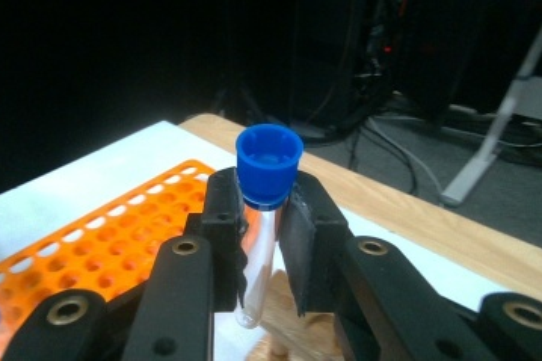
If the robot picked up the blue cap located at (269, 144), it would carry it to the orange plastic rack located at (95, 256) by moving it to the left in the frame.
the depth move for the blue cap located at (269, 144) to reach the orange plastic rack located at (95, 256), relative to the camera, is farther
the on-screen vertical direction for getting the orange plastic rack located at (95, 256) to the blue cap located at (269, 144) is up
